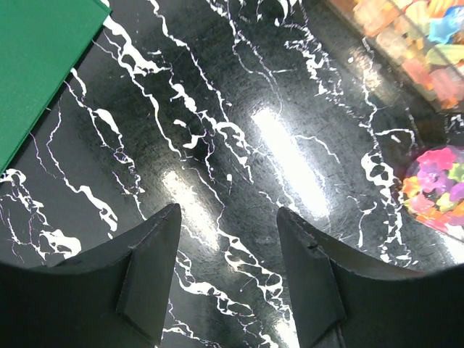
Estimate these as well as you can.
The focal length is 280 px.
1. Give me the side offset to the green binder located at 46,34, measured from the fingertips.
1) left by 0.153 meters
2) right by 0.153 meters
1
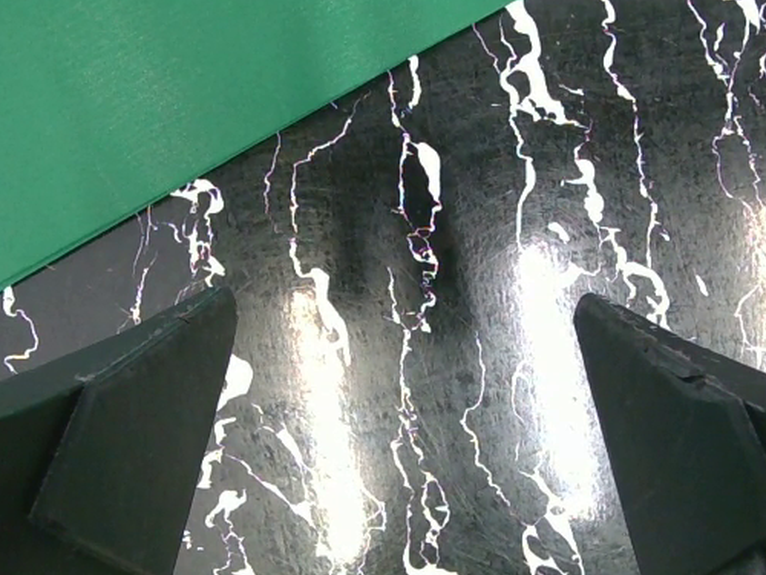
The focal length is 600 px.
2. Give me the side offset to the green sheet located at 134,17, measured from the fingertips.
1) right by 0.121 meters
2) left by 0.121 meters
2
